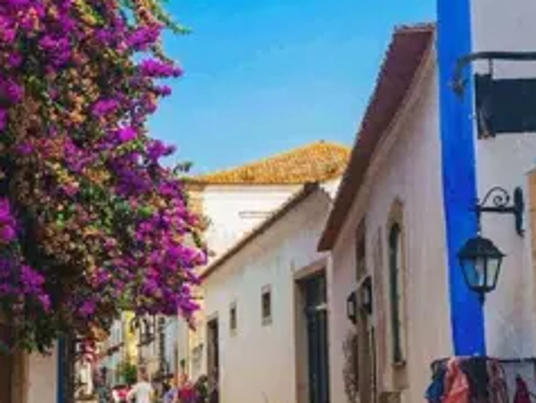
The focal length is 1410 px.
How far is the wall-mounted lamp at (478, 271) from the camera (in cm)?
721.1
